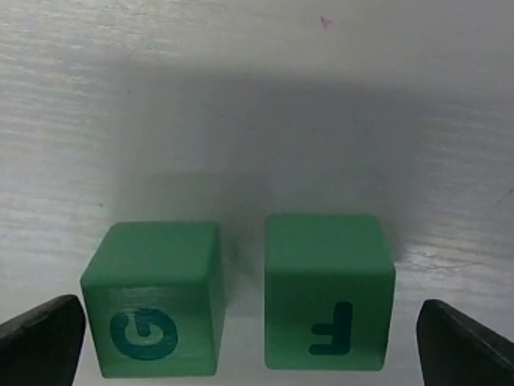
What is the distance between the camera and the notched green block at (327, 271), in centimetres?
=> 13 cm
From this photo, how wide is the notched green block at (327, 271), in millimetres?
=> 29 mm
